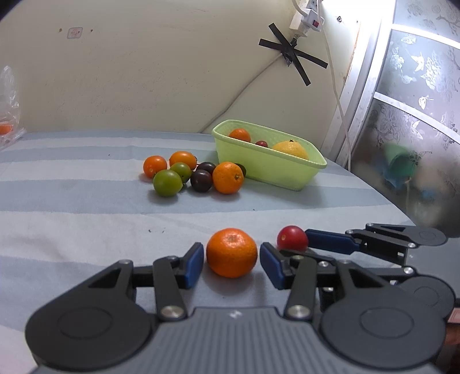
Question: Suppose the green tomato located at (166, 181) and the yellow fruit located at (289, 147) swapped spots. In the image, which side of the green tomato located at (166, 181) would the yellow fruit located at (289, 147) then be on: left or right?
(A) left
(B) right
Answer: (A) left

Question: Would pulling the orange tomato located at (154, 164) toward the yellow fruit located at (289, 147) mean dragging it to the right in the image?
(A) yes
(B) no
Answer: (A) yes

